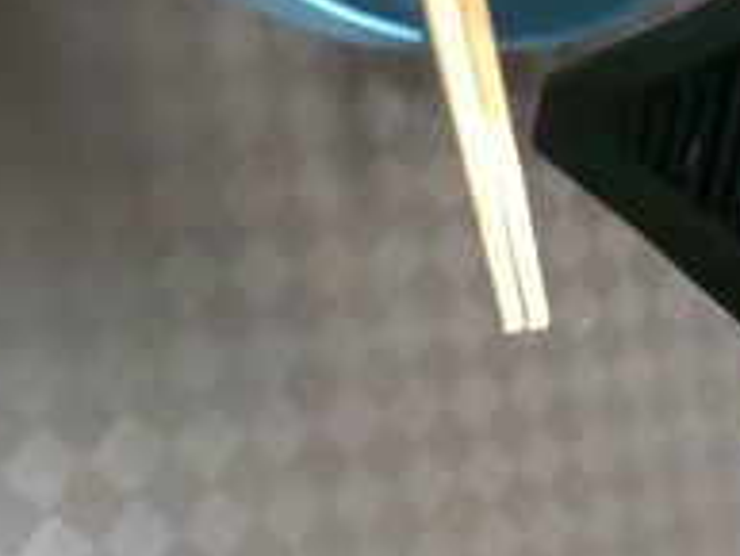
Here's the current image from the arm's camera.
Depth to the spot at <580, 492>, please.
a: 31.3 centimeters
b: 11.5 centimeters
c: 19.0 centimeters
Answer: a: 31.3 centimeters
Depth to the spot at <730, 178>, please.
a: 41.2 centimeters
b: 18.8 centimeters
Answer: b: 18.8 centimeters
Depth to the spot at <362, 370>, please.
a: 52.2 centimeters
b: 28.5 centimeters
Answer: b: 28.5 centimeters
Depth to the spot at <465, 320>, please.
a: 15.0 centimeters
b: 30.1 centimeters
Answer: b: 30.1 centimeters
